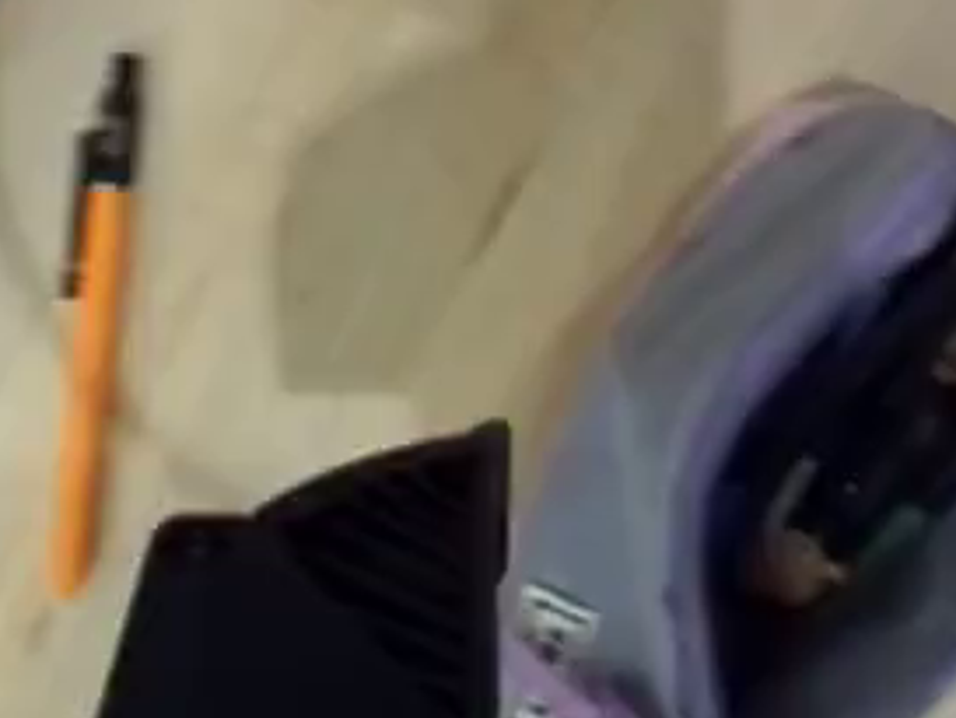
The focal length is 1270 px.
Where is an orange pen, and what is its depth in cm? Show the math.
Location: (96, 267)
Opposite edges: (70, 598), (113, 60)
Apparent size = √((113 − 70)² + (598 − 60)²) = 540 px
Actual size ≈ 14.4 cm
Depth = focal length × actual size / apparent size = 1270 × 14.4 / 540 = 33.9 cm
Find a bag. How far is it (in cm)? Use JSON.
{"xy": [915, 327], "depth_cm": 32.0}
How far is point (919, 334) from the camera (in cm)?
32.2
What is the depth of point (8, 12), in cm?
32.0
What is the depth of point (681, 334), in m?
0.278
